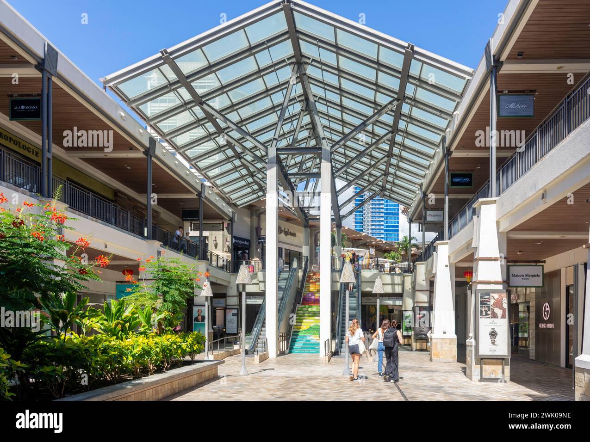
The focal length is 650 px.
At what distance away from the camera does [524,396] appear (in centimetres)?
1379

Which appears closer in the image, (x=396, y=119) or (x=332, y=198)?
(x=396, y=119)

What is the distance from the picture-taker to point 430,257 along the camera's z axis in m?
30.5

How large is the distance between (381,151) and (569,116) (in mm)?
23262

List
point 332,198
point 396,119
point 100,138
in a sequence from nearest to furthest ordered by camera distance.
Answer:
point 100,138
point 396,119
point 332,198

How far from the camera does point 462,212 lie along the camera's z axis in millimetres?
21780

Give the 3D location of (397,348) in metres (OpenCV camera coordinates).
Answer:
(2.79, 3.48, 17.63)

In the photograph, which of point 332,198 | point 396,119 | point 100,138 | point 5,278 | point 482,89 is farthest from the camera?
point 332,198

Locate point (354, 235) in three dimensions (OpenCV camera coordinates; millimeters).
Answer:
(5553, 1322, 60608)

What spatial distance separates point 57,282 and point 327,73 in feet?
65.2

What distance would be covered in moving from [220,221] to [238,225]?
20.8ft

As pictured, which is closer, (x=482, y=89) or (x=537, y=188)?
(x=537, y=188)

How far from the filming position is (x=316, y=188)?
46.6 metres

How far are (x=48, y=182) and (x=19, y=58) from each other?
3088 millimetres

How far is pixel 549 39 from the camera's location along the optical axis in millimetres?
14600

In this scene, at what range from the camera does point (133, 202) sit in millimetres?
32355

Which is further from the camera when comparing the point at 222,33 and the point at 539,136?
the point at 222,33

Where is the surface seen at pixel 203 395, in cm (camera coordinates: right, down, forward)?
(-191, 366, 1350)

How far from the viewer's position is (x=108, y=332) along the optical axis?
1309 centimetres

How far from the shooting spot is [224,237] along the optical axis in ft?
152

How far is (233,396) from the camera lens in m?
13.5
